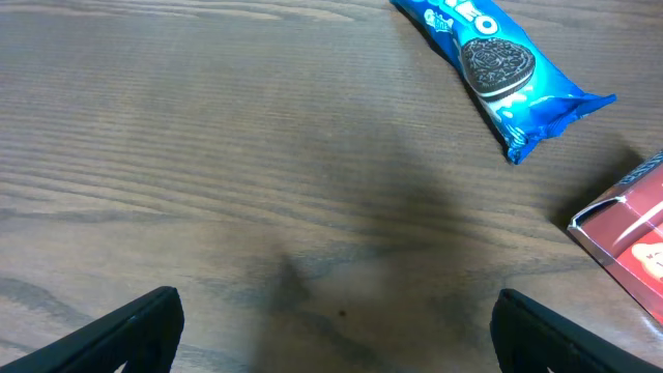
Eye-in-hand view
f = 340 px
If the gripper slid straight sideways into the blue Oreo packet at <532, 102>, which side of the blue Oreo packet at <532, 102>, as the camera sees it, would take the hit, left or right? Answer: left
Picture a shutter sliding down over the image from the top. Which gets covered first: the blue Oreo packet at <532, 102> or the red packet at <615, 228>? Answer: the blue Oreo packet
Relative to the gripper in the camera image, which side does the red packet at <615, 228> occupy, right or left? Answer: right
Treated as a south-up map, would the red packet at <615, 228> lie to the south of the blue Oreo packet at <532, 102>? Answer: no
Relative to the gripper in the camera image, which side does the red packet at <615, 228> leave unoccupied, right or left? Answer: left
